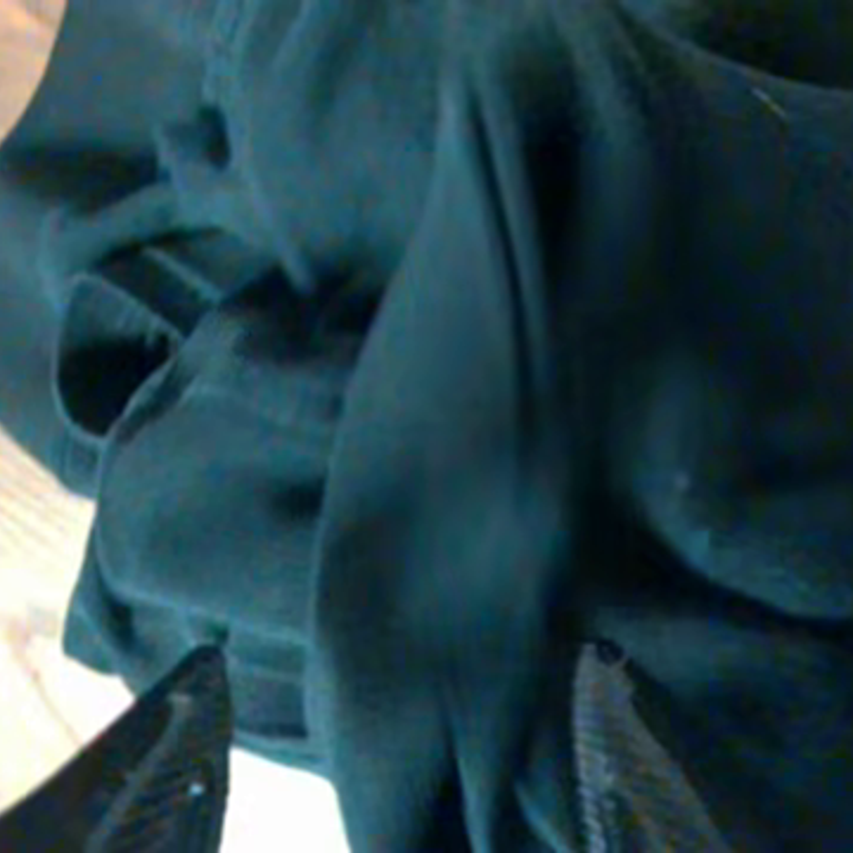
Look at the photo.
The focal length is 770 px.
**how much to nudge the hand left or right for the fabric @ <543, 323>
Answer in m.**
Right 0.025 m.

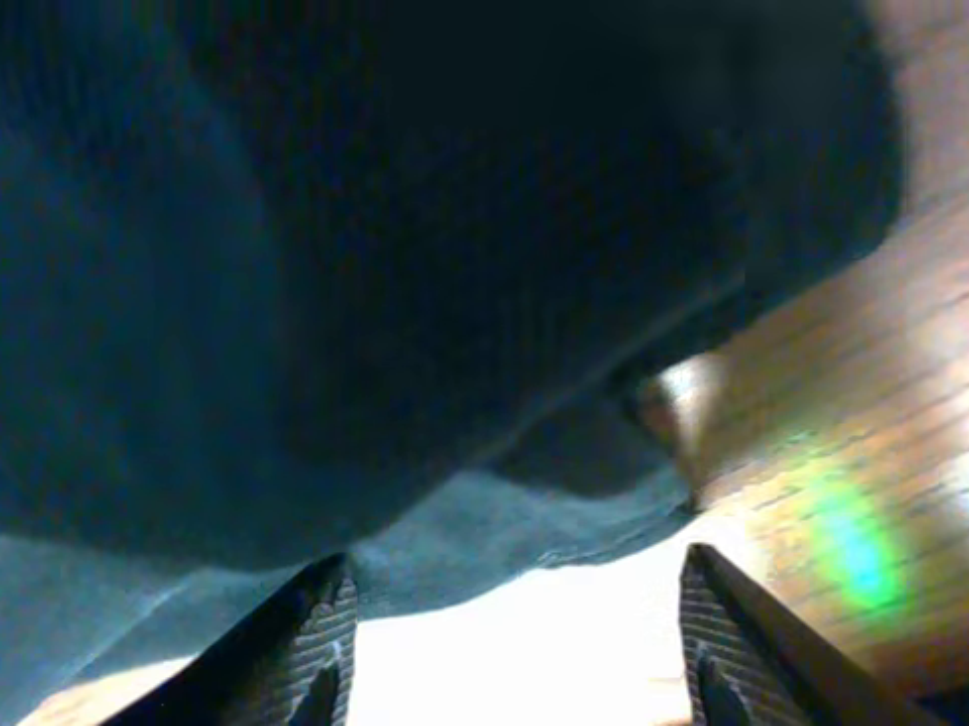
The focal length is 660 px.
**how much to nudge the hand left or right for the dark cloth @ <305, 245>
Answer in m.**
Left 0.021 m.

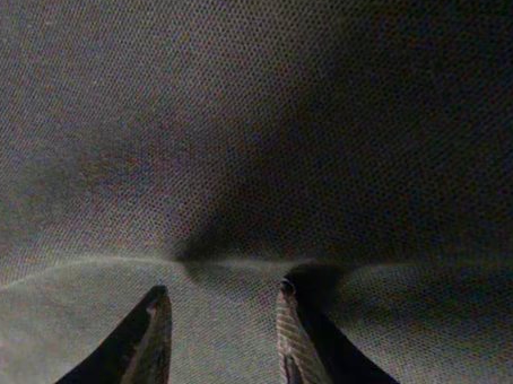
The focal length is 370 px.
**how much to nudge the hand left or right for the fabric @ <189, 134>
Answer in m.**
Left 0.008 m.

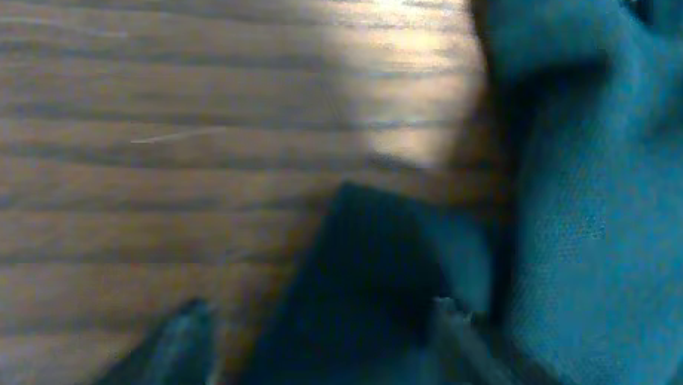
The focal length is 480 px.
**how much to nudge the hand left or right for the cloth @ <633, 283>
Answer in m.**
Right 0.065 m.

